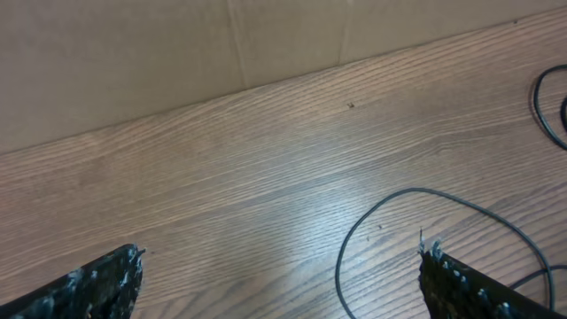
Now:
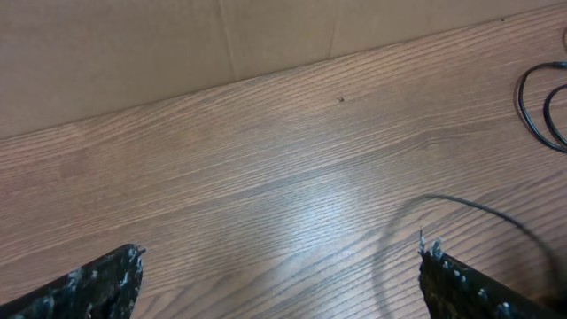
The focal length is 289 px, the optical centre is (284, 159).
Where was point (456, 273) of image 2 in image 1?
on the gripper
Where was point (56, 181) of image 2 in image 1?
[74, 189]
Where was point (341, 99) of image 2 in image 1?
[351, 105]
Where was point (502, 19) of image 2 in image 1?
[515, 22]
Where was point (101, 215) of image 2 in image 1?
[116, 222]
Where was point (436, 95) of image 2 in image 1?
[447, 99]
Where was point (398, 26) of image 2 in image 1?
[407, 31]
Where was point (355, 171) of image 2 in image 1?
[366, 177]
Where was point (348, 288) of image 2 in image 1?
[361, 295]
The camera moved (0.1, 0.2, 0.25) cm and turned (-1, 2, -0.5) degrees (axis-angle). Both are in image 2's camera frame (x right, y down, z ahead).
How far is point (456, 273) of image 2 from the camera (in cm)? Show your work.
Match in image 1: it moves with the camera, so can't triangulate
Estimated depth ≈ 7.6 cm
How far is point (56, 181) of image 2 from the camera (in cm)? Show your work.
Match in image 1: (74, 189)
Lens distortion: small
Corrected for the turn = (74, 189) rotated by (1, -2, 0.5) degrees = (58, 183)
Parallax in x = 58 - 56 = 2 px, too small to triangulate
Estimated depth ≈ 37.1 cm
